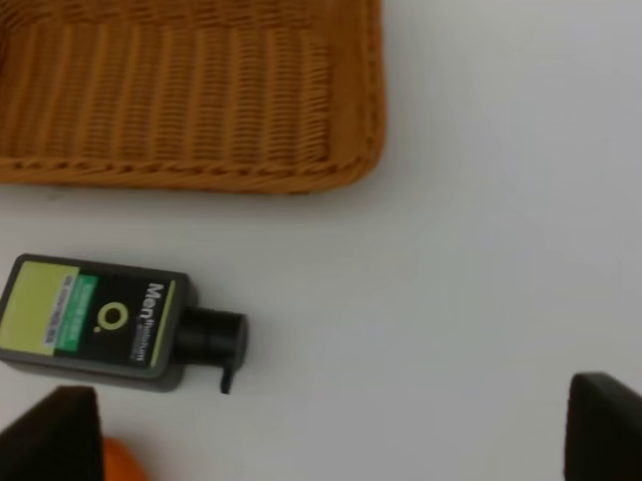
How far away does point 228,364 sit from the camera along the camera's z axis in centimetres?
39.0

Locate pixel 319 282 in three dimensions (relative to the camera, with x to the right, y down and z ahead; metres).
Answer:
(-0.001, 0.026, 0.436)

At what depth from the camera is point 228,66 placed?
507mm

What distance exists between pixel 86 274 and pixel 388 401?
18.3 centimetres

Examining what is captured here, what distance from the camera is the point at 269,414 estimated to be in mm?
402

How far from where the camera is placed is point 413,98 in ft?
1.627

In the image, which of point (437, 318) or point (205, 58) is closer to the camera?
point (437, 318)

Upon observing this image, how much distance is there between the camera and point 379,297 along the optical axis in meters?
0.432

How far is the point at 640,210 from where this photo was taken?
46.1cm

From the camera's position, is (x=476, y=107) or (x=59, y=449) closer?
(x=59, y=449)

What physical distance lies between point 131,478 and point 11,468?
0.298 metres

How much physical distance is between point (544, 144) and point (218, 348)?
0.257 m

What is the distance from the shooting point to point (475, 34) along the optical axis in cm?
52.2

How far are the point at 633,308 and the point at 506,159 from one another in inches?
4.77

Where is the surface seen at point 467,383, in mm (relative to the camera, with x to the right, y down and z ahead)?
(84, 82, 411)

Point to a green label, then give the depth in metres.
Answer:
(91, 321), 0.380 metres

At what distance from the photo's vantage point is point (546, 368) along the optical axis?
0.416 m

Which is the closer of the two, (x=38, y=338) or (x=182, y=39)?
(x=38, y=338)
